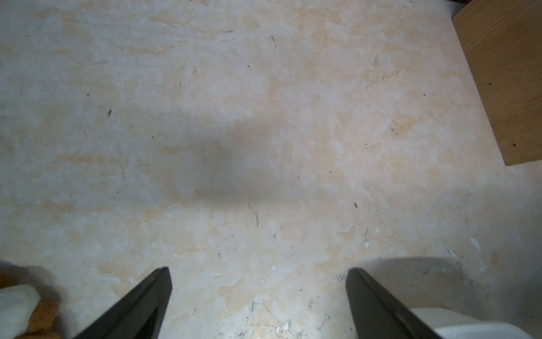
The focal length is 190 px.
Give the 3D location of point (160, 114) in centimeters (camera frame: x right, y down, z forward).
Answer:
(-12.9, -6.5, 23.6)

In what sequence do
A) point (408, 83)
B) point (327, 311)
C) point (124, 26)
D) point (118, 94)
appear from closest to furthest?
point (327, 311) → point (118, 94) → point (124, 26) → point (408, 83)

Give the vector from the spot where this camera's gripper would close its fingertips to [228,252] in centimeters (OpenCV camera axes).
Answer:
(-4.0, 3.6, 11.6)

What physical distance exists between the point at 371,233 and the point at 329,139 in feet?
0.410

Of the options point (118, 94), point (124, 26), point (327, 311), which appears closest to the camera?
point (327, 311)

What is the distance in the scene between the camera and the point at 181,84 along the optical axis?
9.79 inches

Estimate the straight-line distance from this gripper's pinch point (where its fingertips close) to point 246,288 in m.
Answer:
0.133

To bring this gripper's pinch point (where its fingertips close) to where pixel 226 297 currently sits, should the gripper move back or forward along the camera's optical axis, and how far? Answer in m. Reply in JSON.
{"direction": "forward", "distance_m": 0.106}

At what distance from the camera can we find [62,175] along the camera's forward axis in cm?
20.5

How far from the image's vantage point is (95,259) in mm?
193

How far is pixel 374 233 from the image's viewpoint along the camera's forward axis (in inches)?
9.43

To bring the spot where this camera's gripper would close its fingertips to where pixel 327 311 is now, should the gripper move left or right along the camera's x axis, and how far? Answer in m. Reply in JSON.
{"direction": "right", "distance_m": 0.070}

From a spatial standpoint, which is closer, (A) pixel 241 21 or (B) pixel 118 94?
(B) pixel 118 94

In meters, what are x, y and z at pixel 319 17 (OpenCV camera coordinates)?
(0.090, -0.232, 0.307)

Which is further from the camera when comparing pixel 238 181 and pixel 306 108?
pixel 306 108

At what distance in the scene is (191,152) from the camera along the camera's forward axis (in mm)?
230

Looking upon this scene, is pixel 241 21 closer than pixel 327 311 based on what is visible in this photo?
No

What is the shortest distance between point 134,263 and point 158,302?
0.476 feet

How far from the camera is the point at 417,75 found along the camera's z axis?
30.7cm

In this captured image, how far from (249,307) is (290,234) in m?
0.083

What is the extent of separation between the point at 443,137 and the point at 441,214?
111 mm

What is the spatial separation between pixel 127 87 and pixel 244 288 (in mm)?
266

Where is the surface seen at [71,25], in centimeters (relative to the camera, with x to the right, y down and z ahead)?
(-25.1, -17.6, 24.6)

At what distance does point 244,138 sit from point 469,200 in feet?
1.079

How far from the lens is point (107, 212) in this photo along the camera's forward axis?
20.3 cm

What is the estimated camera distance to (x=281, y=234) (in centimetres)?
22.4

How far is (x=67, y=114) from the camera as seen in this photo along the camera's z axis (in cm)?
22.0
